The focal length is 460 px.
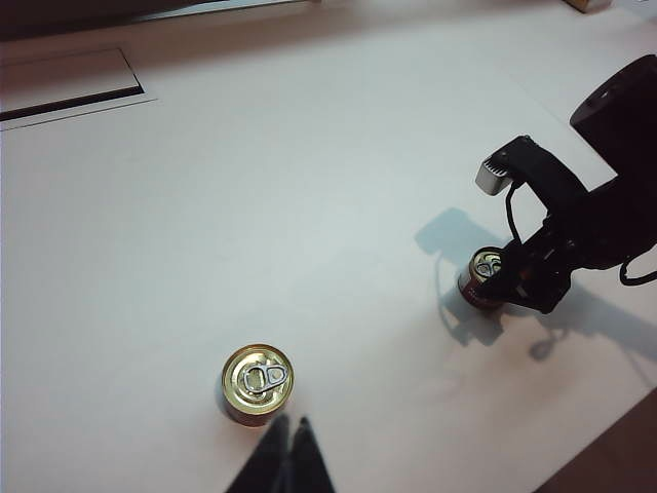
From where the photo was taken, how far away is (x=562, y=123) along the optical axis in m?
0.69

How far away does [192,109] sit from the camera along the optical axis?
0.56 meters

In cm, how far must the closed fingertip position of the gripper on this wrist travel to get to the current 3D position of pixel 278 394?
23.7

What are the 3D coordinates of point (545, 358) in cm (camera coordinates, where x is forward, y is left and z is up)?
(45.6, -20.3, -10.8)

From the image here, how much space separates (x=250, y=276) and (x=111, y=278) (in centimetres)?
12.3

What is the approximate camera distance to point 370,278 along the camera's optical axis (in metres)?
0.47

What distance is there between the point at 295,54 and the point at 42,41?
0.32 metres

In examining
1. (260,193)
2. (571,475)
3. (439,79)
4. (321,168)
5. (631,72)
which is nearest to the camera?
(631,72)

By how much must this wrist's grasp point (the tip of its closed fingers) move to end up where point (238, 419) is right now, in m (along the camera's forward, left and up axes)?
(0.262, 0.066, -0.093)

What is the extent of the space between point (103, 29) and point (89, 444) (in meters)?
0.53

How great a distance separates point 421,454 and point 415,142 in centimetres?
38.0

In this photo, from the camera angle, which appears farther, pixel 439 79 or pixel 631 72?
pixel 439 79

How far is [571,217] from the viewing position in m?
0.36

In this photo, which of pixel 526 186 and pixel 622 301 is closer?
pixel 622 301

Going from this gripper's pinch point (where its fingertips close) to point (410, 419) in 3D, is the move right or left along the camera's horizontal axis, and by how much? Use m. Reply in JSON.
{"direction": "right", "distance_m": 0.071}

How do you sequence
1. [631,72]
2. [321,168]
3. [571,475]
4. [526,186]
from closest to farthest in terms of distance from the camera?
[631,72]
[571,475]
[321,168]
[526,186]

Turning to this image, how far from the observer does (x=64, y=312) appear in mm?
396

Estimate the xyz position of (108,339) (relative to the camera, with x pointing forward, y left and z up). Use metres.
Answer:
(0.390, 0.190, -0.076)

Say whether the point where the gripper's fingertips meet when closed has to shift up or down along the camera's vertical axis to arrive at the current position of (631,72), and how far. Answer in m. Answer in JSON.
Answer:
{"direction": "up", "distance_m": 0.146}

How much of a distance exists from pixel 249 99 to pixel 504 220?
348 millimetres

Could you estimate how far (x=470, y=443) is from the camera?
396 mm

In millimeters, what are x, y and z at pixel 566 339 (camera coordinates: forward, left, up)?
(474, -231, -93)

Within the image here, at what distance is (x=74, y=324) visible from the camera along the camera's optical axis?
0.39m

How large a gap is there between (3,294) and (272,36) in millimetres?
484

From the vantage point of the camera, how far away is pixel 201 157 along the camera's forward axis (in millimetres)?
522

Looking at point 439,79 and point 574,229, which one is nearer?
point 574,229

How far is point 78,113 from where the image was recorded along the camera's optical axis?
525 mm
